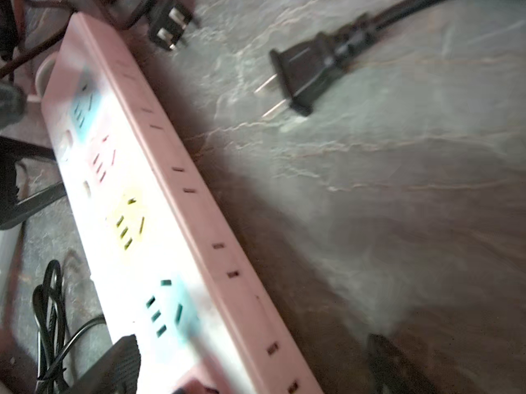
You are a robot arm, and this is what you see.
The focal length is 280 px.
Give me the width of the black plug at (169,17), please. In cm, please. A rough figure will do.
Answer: Approximately 2 centimeters.
